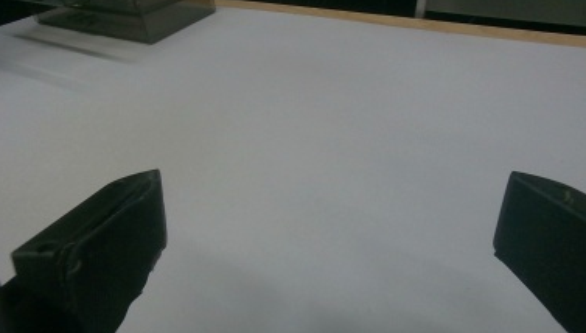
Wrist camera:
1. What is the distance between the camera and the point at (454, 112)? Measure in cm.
Approx. 26.8 cm.
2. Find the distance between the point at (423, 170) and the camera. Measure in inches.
Approx. 8.7 in.
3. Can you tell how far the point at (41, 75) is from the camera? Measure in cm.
Approx. 35.8 cm.
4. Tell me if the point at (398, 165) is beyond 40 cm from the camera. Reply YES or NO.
NO.
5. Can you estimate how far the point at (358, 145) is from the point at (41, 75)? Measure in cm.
Approx. 34.5 cm.
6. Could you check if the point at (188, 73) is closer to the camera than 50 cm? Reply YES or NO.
YES.
